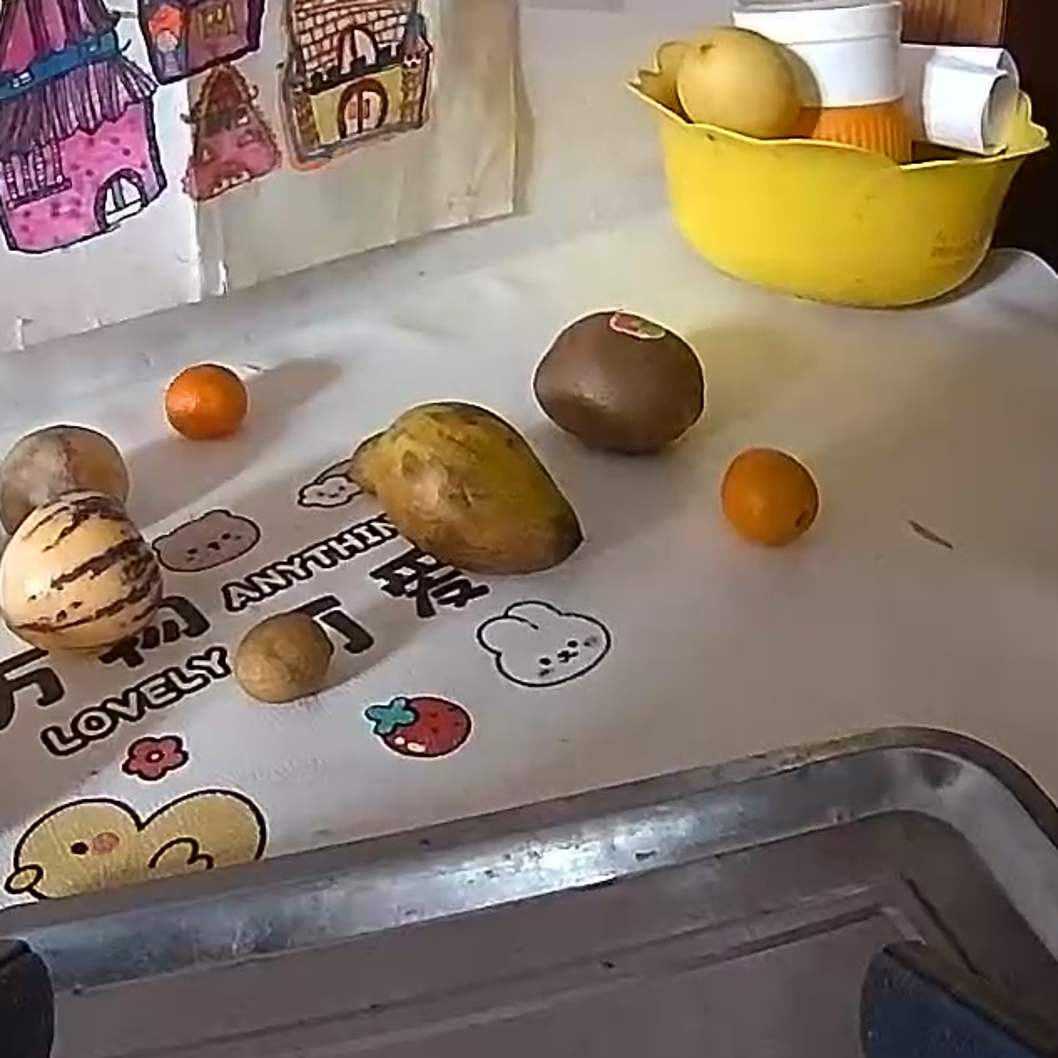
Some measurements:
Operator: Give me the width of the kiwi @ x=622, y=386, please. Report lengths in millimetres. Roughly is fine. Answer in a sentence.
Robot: The span of the kiwi @ x=622, y=386 from edge to edge is 62 mm.
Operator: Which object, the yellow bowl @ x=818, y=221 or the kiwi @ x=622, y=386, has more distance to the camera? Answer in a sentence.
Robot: Depth comparison of the yellow bowl @ x=818, y=221 and the kiwi @ x=622, y=386: the farther is the yellow bowl.
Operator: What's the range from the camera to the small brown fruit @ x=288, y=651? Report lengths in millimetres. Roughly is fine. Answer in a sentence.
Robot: The small brown fruit @ x=288, y=651 sits 369 mm from the camera.
